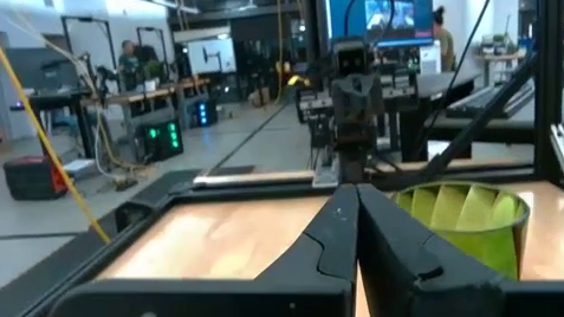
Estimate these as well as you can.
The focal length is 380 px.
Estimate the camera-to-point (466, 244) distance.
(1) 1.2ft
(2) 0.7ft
2
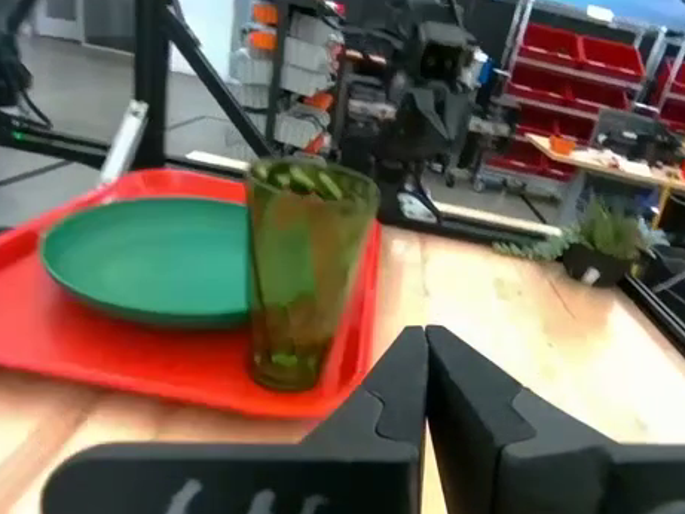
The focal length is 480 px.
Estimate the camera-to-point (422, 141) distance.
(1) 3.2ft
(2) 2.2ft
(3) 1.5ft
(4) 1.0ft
3
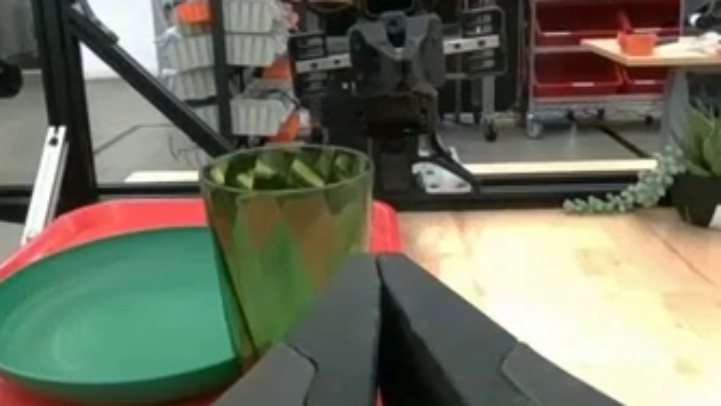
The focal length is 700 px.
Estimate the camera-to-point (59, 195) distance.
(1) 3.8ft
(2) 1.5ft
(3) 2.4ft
3
